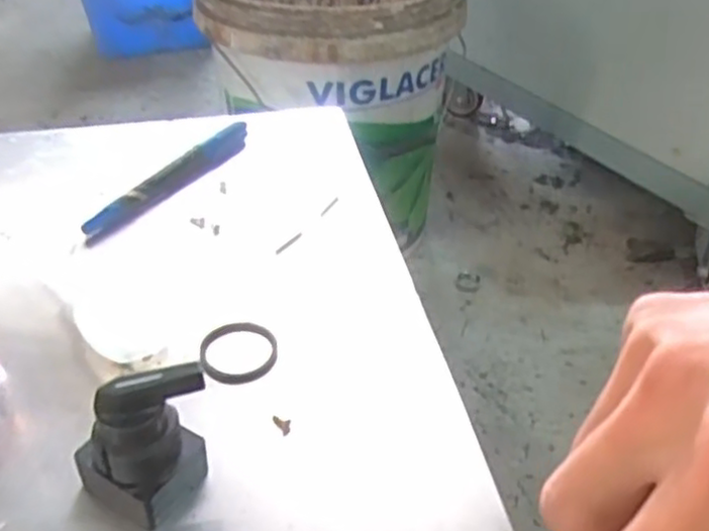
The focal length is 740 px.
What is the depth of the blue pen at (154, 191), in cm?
43.5
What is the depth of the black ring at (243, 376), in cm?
32.8
